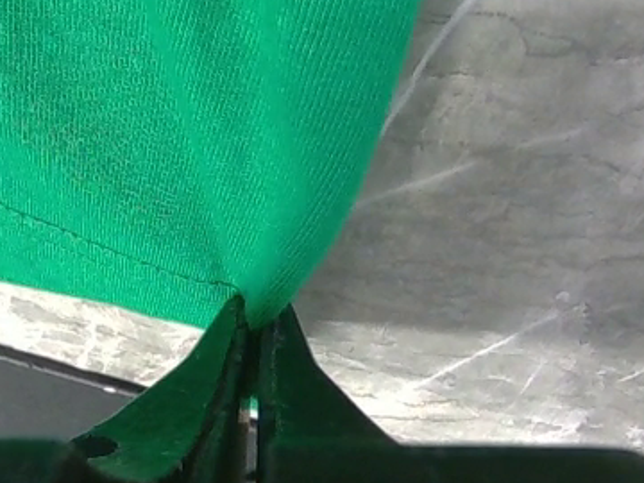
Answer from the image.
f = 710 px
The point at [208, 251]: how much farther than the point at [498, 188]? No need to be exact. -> 27 mm.
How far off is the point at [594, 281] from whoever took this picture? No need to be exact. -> 123 mm.
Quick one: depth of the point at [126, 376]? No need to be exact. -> 204 mm.
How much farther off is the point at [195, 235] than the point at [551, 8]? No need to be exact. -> 50 mm.
